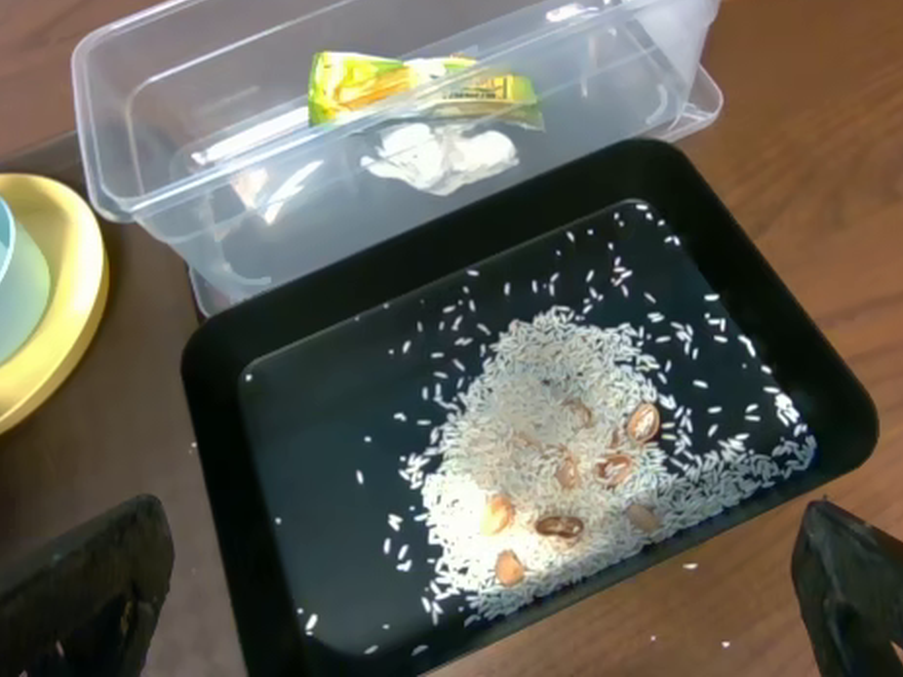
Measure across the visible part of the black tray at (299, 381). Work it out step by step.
Actual size: about 27.1 cm
Edge pixels: (219, 537), (784, 291)
Apparent size = sqrt((784 - 219)^2 + (537 - 291)^2) = 616 px
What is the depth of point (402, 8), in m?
0.379
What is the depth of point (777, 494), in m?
0.272
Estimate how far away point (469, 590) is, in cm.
27.4
